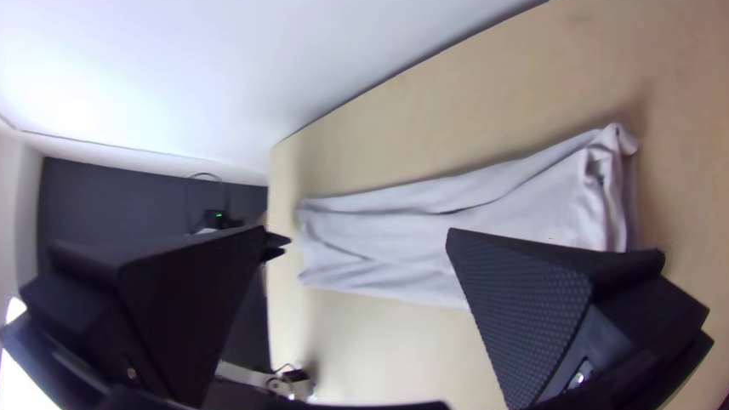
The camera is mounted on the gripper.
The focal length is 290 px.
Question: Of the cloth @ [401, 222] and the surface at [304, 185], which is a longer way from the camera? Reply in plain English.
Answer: The surface at [304, 185] is more distant.

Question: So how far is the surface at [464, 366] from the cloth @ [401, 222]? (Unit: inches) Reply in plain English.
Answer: 8.9 inches or so.

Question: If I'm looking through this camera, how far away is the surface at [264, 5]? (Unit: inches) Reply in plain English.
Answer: 12.0 inches from the camera.

